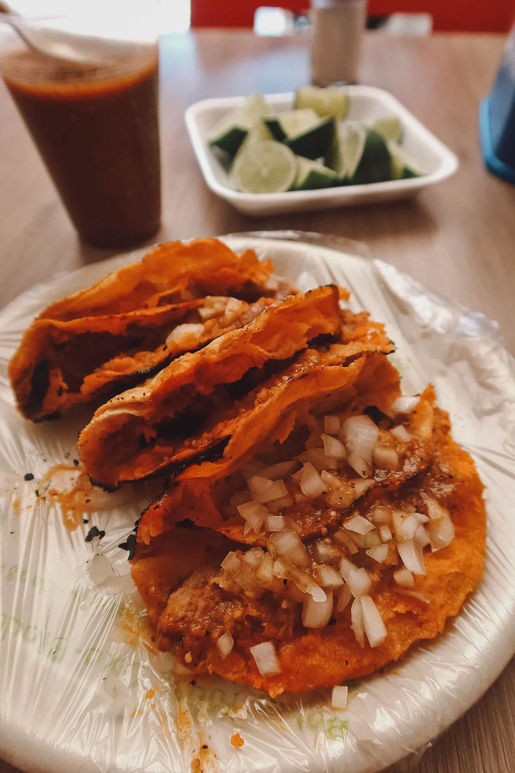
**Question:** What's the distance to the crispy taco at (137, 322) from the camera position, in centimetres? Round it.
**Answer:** 26 centimetres

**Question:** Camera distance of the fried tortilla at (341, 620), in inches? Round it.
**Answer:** 9 inches

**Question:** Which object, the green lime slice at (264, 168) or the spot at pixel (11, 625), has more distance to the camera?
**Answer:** the green lime slice at (264, 168)

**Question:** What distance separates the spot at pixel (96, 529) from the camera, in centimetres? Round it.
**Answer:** 25 centimetres

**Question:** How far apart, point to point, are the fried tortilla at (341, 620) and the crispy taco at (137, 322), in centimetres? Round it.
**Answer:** 13 centimetres

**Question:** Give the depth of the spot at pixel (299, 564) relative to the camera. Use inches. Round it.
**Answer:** 9 inches

